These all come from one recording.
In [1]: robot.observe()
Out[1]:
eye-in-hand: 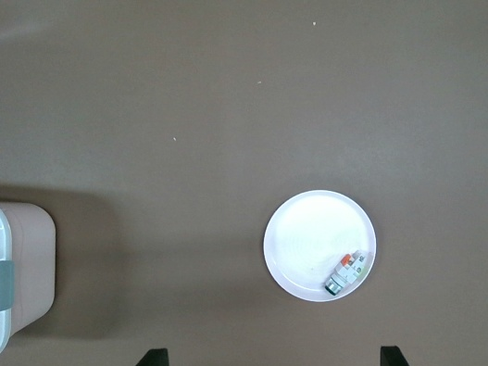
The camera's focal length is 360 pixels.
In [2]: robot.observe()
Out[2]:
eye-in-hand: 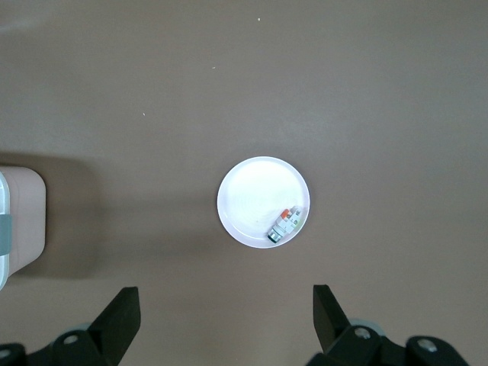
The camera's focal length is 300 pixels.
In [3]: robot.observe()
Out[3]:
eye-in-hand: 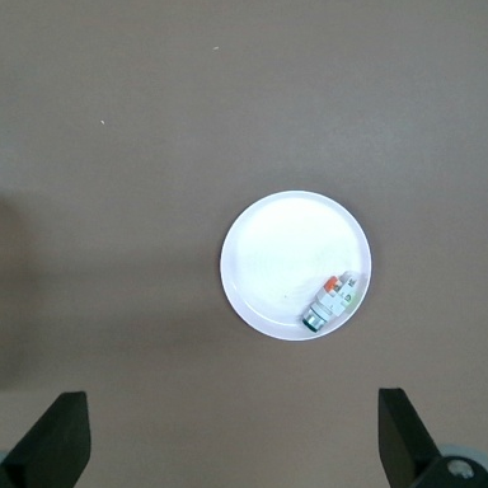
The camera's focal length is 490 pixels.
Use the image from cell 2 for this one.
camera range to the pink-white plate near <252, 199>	0.60 m
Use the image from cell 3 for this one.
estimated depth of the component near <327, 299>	0.59 m
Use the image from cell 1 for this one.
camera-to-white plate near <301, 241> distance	0.60 m
